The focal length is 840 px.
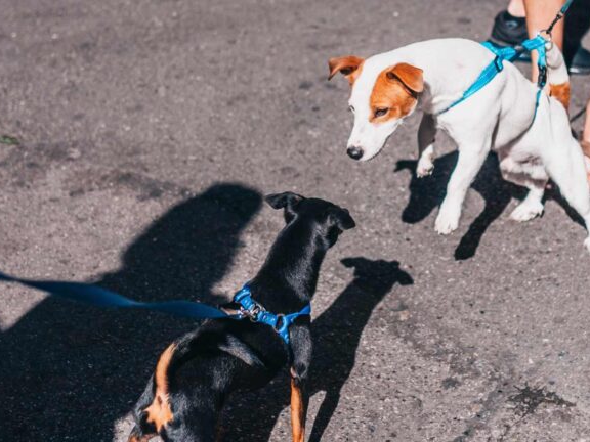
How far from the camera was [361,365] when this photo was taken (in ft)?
13.0

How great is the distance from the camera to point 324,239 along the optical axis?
3.51 meters

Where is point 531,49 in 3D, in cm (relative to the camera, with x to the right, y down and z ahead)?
(116, -85, 414)

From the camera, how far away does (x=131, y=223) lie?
488 centimetres

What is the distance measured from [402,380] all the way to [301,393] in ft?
2.28

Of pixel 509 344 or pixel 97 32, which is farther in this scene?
pixel 97 32

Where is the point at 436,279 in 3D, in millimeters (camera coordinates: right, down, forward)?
(754, 313, 4465)

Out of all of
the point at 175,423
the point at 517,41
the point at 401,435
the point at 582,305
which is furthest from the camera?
the point at 517,41

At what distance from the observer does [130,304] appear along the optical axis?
2764 millimetres

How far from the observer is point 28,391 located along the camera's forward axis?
3.77 meters

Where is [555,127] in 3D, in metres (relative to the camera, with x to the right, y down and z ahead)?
(1.33, -0.48, 4.27)

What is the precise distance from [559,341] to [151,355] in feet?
6.40

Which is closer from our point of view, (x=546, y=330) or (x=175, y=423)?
(x=175, y=423)

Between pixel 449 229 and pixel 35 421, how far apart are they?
2.14 metres

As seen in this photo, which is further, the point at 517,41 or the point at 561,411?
the point at 517,41

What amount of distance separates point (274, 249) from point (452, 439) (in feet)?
3.61

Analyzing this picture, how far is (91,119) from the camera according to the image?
5.83 m

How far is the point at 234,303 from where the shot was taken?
3.29 meters

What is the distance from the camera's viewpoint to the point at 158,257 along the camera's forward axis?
4.63m

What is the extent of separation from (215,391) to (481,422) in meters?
1.23

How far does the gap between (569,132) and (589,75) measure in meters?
1.99

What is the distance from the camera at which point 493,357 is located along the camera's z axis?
13.0ft

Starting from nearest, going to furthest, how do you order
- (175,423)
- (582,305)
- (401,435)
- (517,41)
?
(175,423) → (401,435) → (582,305) → (517,41)
